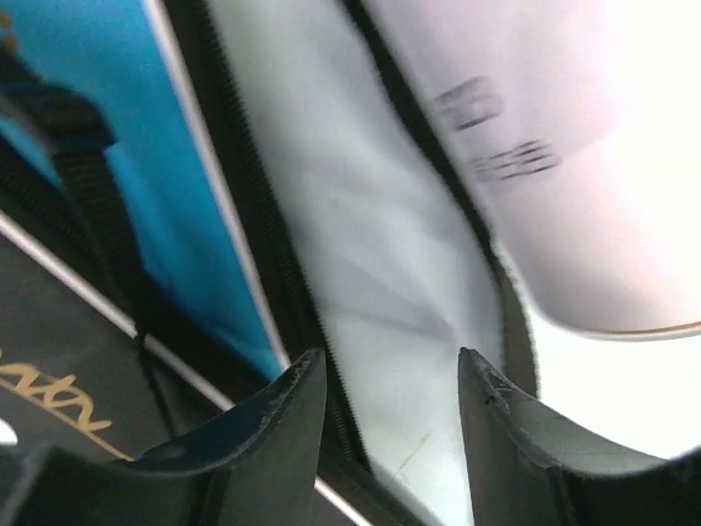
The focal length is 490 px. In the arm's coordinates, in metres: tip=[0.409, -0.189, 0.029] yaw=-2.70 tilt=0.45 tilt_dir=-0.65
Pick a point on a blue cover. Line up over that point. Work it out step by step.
Blue cover: at (89, 44)
Where the gripper would land: (405, 326)
Error right in the image ~ -0.080 m
Error up in the image ~ 0.086 m
Image right, in the arm's axes = (cos(yaw), sin(yaw)) = (cos(-2.70), sin(-2.70)) = (-0.904, -0.427)
Image up, in the arm's axes = (-sin(yaw), cos(yaw)) = (0.427, -0.904)
Move = error right * image right + error up * image up = -0.080 * (-0.904, -0.427) + 0.086 * (0.427, -0.904) = (0.109, -0.044) m
Goal = tip + move = (0.409, -0.189) + (0.109, -0.044) = (0.518, -0.233) m
Distance to move = sqrt(0.109**2 + (-0.044)**2) = 0.118 m
Lined up before moving (within 0.02 m)? 0.118 >= 0.02, so no
